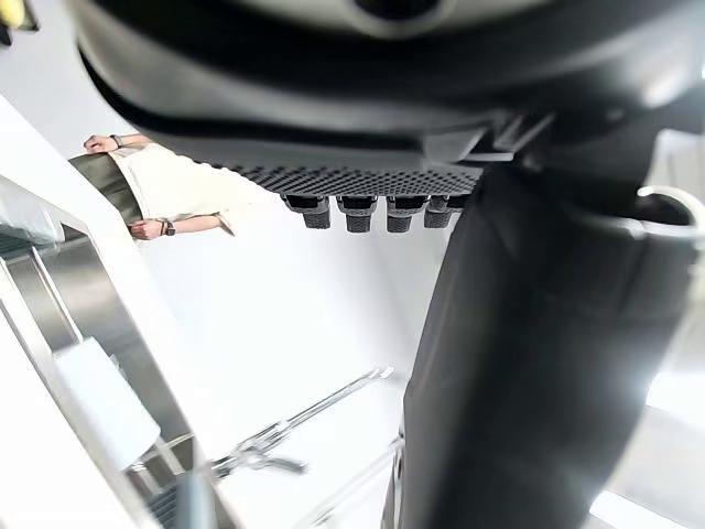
Query: Does the point at (x=336, y=55) fall at a range of less than 4 in from the camera?
Result: yes
Query: I need the actual distance from the point at (x=336, y=55) to the point at (x=480, y=431), not the on-screen one.
Result: I get 2.3 in.
Query: Of the two, the point at (x=391, y=165) and the point at (x=167, y=204), which is closest to the camera?
Result: The nearer one is the point at (x=391, y=165).
